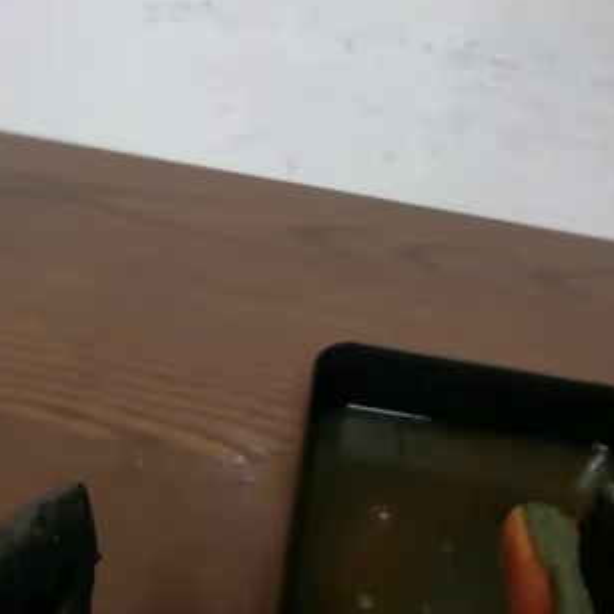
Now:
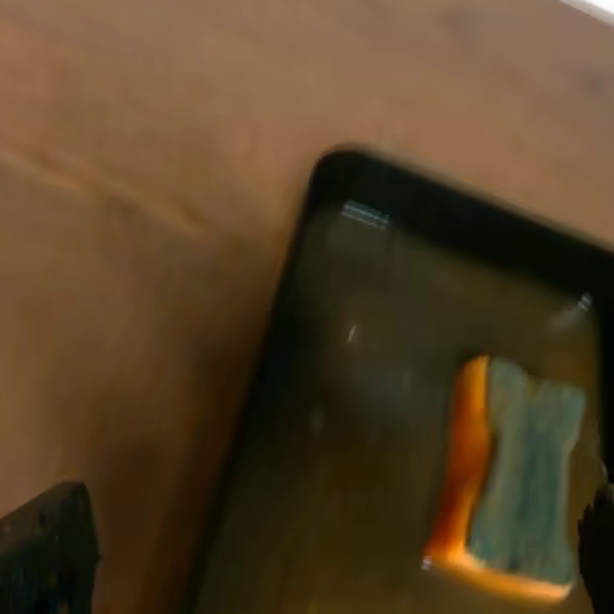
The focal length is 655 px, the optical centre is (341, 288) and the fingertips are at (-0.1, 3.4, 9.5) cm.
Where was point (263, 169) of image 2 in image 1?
[268, 390]
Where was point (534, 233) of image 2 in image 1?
[530, 388]
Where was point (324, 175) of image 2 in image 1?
[324, 372]
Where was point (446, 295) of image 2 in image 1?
[465, 467]
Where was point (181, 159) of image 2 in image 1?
[192, 393]
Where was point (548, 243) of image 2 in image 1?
[546, 395]
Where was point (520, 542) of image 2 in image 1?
out of view
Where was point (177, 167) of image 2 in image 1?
[189, 400]
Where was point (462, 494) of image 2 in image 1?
out of view
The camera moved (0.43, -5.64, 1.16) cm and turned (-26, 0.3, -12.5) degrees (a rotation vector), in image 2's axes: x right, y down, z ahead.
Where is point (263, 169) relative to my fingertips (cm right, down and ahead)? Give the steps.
In image 1: (268, 390)
Lens distortion: small
With the camera's turn undone = (268, 390) rotated by (26, -0.3, 12.5) degrees = (274, 68)
Disparity in y = 68 − 169 = -101 px
Pixels from centre = 68 − 288 = -220 px
Depth = (focal length × move down − pixels from centre × move ahead) ÷ disparity = (655 × (-5.64) − (-220) × 1.16) ÷ (-101) = (-3694.2 − (-255.2)) ÷ (-101) = -3439 ÷ (-101) = 34.0 cm
Right of the camera = (x − centre x) × depth ÷ focal length = (263 − 341) × 34.0 ÷ 655 = -4.0 cm
Down from the camera = (y − centre y) × depth ÷ focal length = (169 − 288) × 34.0 ÷ 655 = -6.2 cm
Offset = (right, down, depth) − fingertips = (-4.0, -6.2, 34.0) − (-0.1, 3.4, 9.5) = (-3.9, -9.6, 24.5) cm
Between the fingers? no
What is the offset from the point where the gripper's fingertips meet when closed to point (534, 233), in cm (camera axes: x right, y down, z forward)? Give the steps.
In image 1: (530, 388)
Lens distortion: small
With the camera's turn undone = (530, 388) rotated by (26, -0.3, 12.5) degrees = (537, 127)
Disparity in y = 127 − 233 = -106 px
Pixels from centre = 127 − 288 = -161 px
Depth = (focal length × move down − pixels from centre × move ahead) ÷ disparity = (655 × (-5.64) − (-161) × 1.16) ÷ (-106) = (-3694.2 − (-186.76)) ÷ (-106) = -3507.44 ÷ (-106) = 33.1 cm
Right of the camera = (x − centre x) × depth ÷ focal length = (534 − 341) × 33.1 ÷ 655 = 9.8 cm
Down from the camera = (y − centre y) × depth ÷ focal length = (233 − 288) × 33.1 ÷ 655 = -2.8 cm
Offset = (right, down, depth) − fingertips = (9.8, -2.8, 33.1) − (-0.1, 3.4, 9.5) = (9.9, -6.2, 23.6) cm
Between the fingers? no
